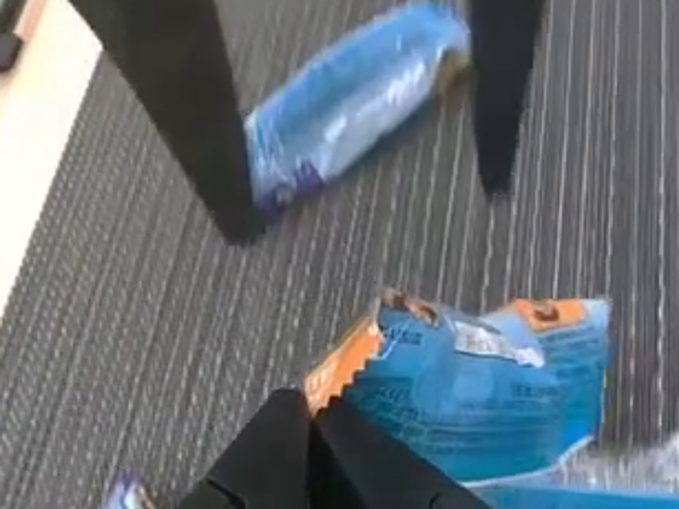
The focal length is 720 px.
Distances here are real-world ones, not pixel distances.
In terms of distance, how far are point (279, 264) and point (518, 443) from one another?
161mm

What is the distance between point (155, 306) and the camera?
290 mm

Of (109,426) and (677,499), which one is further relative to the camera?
(109,426)

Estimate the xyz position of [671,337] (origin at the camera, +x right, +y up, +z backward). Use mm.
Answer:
(91, -23, -214)

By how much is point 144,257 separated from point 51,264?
0.055 metres

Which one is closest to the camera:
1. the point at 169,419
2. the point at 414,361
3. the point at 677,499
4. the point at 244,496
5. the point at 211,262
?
the point at 244,496

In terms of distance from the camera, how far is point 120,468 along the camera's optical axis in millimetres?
258

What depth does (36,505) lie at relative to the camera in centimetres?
26.4

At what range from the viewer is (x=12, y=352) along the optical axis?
309mm

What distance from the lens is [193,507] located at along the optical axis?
0.066 m

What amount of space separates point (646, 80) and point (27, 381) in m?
0.264

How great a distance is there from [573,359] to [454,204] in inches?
5.10

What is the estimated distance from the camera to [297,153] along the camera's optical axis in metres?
0.276

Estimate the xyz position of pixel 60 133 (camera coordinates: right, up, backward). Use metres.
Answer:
(-0.150, 0.065, -0.374)

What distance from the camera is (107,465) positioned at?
260 millimetres

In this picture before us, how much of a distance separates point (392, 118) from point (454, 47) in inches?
1.30

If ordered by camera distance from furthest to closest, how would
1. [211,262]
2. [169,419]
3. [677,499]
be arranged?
1. [211,262]
2. [169,419]
3. [677,499]

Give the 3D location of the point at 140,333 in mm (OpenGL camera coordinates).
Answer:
(-82, -32, -286)

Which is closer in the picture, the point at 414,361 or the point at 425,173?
the point at 414,361

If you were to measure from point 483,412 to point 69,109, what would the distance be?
0.329m

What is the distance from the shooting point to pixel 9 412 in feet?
0.958

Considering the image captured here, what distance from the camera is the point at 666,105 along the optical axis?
0.821 feet

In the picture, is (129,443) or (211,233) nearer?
(129,443)
